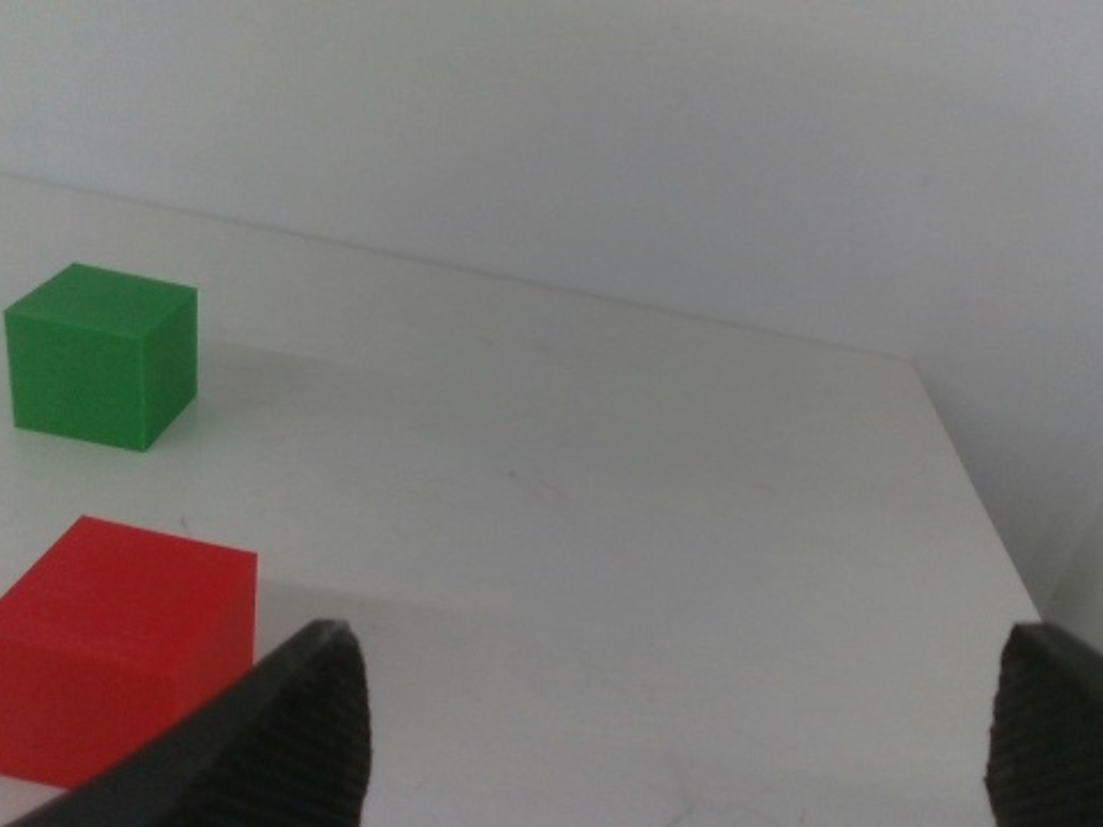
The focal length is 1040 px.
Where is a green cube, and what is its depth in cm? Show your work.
Location: (99, 352)
Endpoints: (83, 438), (117, 272)
Size in the image = sqrt((117 - 83)^2 + (438 - 272)^2) = 169 px
Actual size ≈ 7.0 cm
Depth = focal length * actual size / size in the image = 1040 * 7.0 / 169 = 43.1 cm
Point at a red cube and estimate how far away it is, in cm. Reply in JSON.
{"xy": [116, 639], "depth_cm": 26.3}
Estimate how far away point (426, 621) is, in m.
0.360
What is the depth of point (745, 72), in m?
0.598
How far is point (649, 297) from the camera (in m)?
0.663
